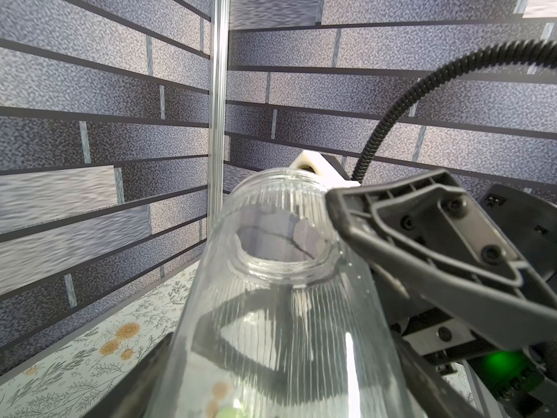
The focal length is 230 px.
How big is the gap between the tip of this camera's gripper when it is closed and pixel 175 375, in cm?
4.2

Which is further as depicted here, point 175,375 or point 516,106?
point 516,106

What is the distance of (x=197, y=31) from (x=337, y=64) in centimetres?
36.5

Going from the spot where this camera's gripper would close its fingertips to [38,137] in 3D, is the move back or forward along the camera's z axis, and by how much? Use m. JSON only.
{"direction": "forward", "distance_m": 0.282}

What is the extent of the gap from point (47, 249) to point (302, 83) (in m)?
0.616

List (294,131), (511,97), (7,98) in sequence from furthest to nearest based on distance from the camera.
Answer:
(294,131) → (511,97) → (7,98)

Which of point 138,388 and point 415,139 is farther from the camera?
point 415,139

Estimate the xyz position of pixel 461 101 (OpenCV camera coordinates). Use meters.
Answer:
(0.358, -0.198, 0.459)

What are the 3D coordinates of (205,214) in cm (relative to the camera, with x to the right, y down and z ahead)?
(-24.2, 1.7, 78.5)

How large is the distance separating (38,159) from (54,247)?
0.151 meters

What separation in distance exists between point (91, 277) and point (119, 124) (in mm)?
309

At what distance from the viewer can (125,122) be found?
1.611 feet

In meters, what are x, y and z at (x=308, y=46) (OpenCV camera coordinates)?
(0.071, -0.361, 0.554)

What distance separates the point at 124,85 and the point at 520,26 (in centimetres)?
73.5

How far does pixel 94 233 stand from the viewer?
486 millimetres

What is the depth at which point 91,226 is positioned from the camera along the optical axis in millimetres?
480

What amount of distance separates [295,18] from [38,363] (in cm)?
82.0

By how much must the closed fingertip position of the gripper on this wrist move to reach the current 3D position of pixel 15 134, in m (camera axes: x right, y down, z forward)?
(-0.399, -0.156, 0.258)

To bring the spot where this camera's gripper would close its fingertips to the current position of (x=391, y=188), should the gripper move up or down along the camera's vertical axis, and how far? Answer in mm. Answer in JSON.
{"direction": "up", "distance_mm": 56}

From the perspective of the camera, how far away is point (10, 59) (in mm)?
332

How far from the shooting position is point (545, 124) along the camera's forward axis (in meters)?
0.419

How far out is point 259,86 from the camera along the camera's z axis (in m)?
0.634

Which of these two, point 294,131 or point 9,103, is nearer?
point 9,103

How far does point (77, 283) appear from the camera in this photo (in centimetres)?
47.6

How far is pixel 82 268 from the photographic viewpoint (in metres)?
0.479

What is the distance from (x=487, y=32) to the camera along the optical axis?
0.419 meters

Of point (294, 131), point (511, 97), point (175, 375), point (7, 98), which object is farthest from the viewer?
point (294, 131)
